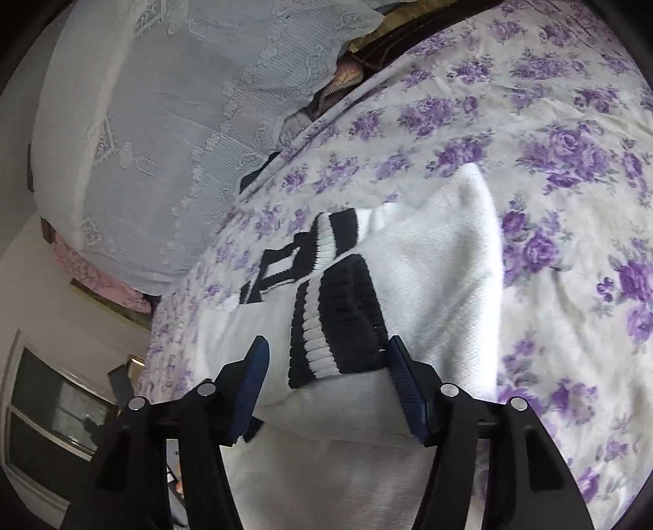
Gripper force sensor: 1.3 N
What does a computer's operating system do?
It manages the hardware and lets other programs run.
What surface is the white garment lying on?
A bed with a purple floral sheet
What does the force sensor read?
1.3 N
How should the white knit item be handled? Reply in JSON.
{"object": "white knit garment", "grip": "gentle pinch on a fold", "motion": "lift slowly", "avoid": "snagging or stretching the knit"}
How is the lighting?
Soft and fairly even indoors
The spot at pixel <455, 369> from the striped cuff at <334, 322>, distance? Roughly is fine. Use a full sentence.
The 3D distance between the spot at pixel <455, 369> and the striped cuff at <334, 322> comes to 3 inches.
